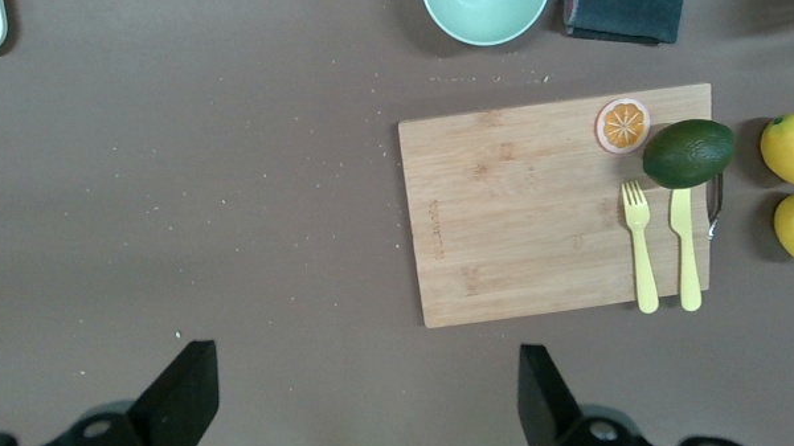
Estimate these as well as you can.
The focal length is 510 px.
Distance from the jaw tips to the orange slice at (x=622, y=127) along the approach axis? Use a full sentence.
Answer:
The forward distance from the fingertips along the approach axis to the orange slice at (x=622, y=127) is 0.375 m.
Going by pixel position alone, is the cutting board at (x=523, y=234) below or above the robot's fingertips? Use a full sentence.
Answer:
In the image, the cutting board at (x=523, y=234) is above the robot's fingertips.
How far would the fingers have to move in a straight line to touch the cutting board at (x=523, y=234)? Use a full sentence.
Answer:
The gap between the jaw tips and the cutting board at (x=523, y=234) is about 0.419 m.
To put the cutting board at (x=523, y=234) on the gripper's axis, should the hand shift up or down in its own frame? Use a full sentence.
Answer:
To aim directly at the cutting board at (x=523, y=234), the end effector must shift, in its own frame, down.
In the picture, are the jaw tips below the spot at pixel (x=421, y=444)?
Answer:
No.
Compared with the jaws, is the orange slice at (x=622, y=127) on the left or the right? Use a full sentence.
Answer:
From the hand's current position, the orange slice at (x=622, y=127) is to the right.
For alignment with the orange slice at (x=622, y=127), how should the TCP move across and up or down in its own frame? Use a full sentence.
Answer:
Aligning the claw with the orange slice at (x=622, y=127) in gripper coordinates takes 0.239 m to the right and 0.061 m up.
